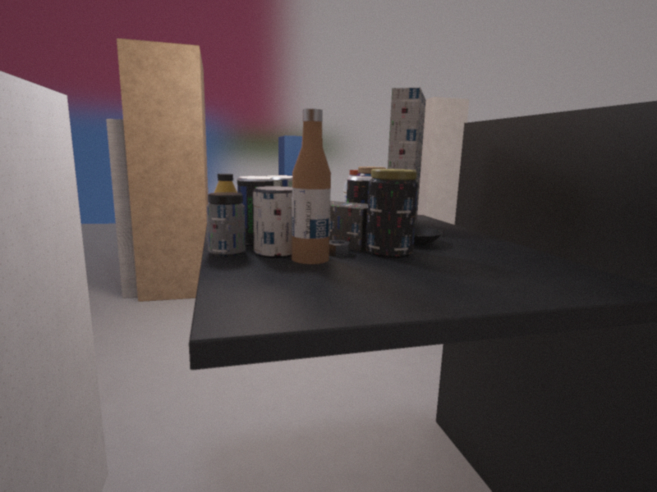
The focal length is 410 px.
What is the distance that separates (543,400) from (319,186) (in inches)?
29.00

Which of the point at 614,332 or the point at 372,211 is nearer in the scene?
the point at 372,211

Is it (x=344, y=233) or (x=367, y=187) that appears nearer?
(x=344, y=233)

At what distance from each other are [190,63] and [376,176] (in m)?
1.967

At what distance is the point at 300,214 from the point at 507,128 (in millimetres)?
669

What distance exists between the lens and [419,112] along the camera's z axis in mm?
844

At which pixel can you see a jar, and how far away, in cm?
(391,212), 65.5 cm

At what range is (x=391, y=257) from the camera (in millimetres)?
677

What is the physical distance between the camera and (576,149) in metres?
0.813

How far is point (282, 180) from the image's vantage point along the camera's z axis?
0.964 m

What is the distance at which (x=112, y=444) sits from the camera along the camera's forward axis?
1249 millimetres

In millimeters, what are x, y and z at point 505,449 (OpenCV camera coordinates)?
(458, 528, 1052)

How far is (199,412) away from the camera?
1412mm

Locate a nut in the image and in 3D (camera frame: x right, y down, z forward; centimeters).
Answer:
(339, 248), at (1.8, 0.5, 67.5)

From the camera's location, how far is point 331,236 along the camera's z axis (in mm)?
744

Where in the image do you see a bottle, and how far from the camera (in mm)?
[311, 194], 606 mm

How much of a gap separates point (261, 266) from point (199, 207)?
191.8 centimetres

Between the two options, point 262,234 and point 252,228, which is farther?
point 252,228

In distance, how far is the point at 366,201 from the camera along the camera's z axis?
32.26 inches

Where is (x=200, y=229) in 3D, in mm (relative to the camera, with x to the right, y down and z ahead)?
(-760, -100, 2419)
